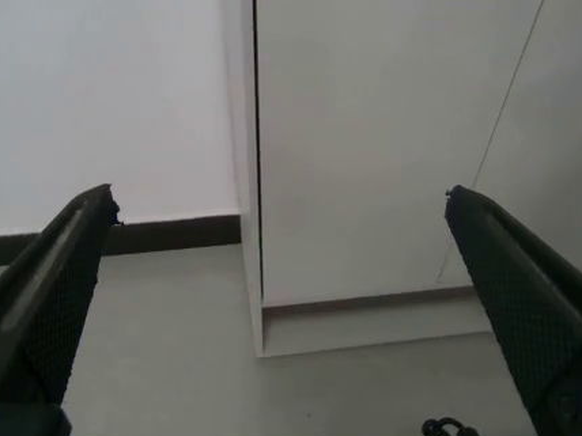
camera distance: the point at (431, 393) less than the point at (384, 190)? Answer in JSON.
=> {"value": false}
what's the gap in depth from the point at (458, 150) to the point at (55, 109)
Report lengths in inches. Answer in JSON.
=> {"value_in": 5.1}
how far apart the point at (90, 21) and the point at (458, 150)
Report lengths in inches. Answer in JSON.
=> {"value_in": 17.3}
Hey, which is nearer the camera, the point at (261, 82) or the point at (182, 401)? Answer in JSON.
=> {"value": "point at (261, 82)"}
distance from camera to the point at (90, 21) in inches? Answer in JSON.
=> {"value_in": 20.0}
